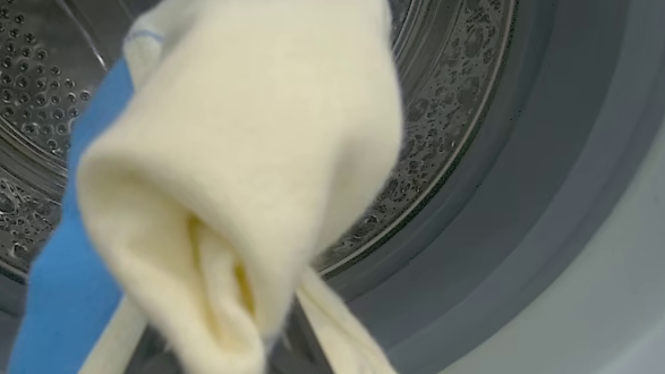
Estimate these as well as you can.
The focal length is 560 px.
Comparing the spot at pixel column 620, row 104 with the spot at pixel column 253, row 278, the nearer to the camera is the spot at pixel column 253, row 278.
Measured from the camera, the spot at pixel column 579, row 247 is 0.24 m away.
The estimated depth of the spot at pixel column 663, row 193 from the camera is 0.24 m.
Measured from the camera, the farther of the spot at pixel column 591, row 334 and the spot at pixel column 594, row 3 is the spot at pixel column 591, row 334.
